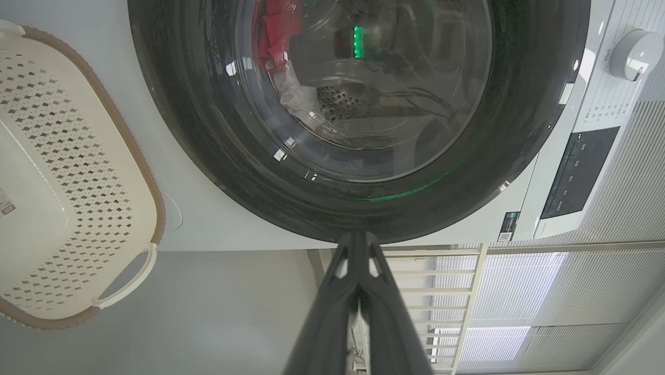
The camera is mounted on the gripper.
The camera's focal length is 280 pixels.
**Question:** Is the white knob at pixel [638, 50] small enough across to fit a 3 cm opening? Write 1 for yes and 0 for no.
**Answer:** 0

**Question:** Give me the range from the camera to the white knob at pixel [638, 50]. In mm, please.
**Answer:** Around 301 mm.

